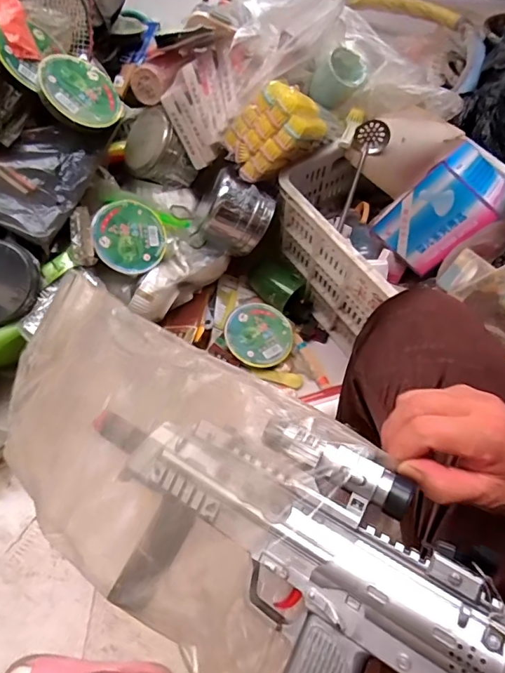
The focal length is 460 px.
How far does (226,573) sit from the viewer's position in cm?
31.3

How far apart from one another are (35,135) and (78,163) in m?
0.088

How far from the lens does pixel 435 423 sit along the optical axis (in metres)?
0.304

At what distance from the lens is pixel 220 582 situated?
0.310 m

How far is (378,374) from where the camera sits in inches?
20.03

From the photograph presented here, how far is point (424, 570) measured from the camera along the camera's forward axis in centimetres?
29.0

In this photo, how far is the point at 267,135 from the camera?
0.760 m

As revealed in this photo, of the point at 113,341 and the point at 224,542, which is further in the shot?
the point at 113,341

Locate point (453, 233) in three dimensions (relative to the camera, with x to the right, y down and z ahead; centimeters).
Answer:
(34.3, -17.8, 78.7)

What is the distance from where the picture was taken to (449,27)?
123.2 centimetres

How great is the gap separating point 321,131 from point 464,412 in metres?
0.637

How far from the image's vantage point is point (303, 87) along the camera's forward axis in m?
0.882

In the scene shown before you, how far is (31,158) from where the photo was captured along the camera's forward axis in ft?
2.429

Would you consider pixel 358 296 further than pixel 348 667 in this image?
Yes

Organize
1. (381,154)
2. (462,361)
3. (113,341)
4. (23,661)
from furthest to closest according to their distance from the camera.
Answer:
(381,154) → (23,661) → (462,361) → (113,341)

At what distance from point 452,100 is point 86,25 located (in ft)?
2.193

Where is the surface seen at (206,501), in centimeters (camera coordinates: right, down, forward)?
(-3.2, 11.2, 33.0)

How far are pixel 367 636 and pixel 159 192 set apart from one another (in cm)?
79.1

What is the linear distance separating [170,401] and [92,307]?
144mm

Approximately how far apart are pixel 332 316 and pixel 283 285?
0.391 ft

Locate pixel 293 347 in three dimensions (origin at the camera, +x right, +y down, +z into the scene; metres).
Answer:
(0.083, 0.019, 0.952)

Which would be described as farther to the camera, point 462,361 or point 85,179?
point 85,179

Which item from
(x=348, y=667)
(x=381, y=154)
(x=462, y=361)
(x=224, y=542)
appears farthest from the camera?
(x=381, y=154)
